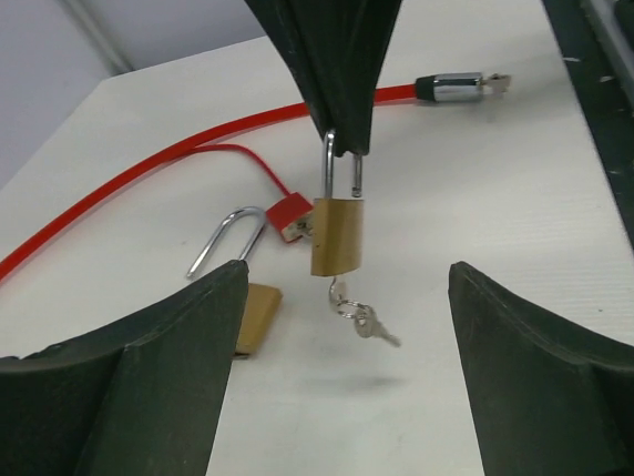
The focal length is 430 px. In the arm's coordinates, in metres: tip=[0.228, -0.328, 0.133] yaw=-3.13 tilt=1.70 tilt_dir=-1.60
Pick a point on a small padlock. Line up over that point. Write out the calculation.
Small padlock: at (338, 218)
Spot straight below the gripper: (417, 409)
Error right in the image ≈ -0.004 m
Error up in the image ≈ 0.028 m
Image right, in the arm's axes = (cos(yaw), sin(yaw)) = (cos(-3.13), sin(-3.13)) = (-1.000, -0.012)
Image up, in the arm's axes = (-sin(yaw), cos(yaw)) = (0.012, -1.000)
Move = error right * image right + error up * image up = -0.004 * (-1.000, -0.012) + 0.028 * (0.012, -1.000) = (0.004, -0.028) m
New position = tip + move = (0.228, -0.328) + (0.004, -0.028) = (0.232, -0.356) m
Distance to move = sqrt(0.004^2 + (-0.028)^2) = 0.028 m
Lined up before moving (within 0.02 m)? 0.028 >= 0.02, so no
